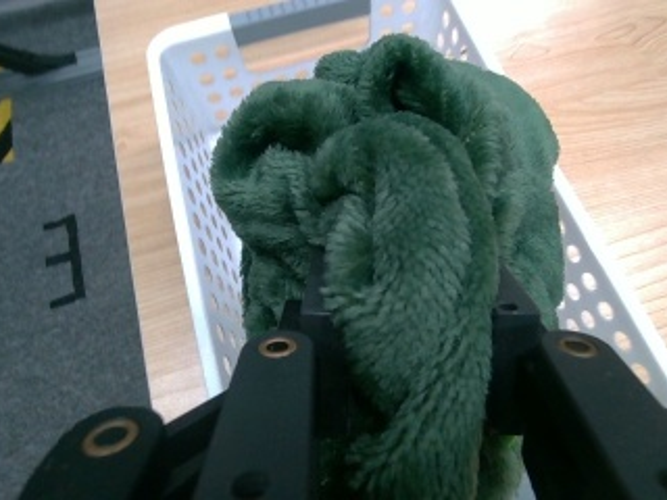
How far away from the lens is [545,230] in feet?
0.36

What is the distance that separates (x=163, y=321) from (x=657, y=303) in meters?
0.28

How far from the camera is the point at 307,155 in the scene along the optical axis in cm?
10.0

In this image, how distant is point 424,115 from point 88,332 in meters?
0.95

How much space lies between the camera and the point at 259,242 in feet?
0.34

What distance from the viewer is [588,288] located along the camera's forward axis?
0.643 ft

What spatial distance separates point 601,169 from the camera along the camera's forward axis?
0.28m

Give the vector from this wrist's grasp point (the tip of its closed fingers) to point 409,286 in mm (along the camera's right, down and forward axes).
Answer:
(-3, -2, -43)

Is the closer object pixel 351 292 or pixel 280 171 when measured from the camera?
pixel 351 292

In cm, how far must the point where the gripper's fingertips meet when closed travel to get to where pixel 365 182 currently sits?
3.9

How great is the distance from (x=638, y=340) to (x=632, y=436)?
150 millimetres

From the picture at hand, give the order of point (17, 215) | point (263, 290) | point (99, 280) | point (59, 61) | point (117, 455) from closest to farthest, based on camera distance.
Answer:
point (117, 455) < point (263, 290) < point (99, 280) < point (17, 215) < point (59, 61)

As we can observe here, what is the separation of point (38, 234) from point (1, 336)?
0.21 metres

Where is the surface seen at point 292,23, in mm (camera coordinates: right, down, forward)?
(-23, -127, 254)

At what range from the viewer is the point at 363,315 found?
2.80 inches

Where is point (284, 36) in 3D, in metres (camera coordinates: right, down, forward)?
(-0.028, -0.122, 0.259)

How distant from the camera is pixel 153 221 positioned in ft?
0.95

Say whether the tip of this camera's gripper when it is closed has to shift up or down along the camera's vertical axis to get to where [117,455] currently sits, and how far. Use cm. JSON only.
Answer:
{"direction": "down", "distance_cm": 1.8}

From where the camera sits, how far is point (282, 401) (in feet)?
0.20

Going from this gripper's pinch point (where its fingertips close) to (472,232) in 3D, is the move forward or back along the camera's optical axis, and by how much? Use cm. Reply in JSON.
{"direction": "back", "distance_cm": 3.9}

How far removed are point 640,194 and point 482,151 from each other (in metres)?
0.24

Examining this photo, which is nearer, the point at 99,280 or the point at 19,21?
the point at 99,280

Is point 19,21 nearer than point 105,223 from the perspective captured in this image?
No

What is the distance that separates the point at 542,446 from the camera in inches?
2.69

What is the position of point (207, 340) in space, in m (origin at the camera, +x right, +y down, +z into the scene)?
(-0.049, 0.035, 0.179)

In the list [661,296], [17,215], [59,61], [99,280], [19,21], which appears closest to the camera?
[661,296]

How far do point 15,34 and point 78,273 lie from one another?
70.7cm
